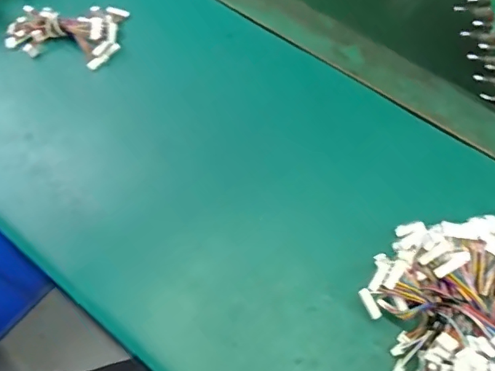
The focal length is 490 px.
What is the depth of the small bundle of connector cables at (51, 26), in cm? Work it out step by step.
Edge pixels: (9, 24), (120, 49)
Physical span ≈ 11.6 cm
Span in the image = sqrt((120 - 9)^2 + (49 - 24)^2) = 114 px
Distance = focal length * physical span / span in the image = 490 * 11.6 / 114 = 49.9 cm
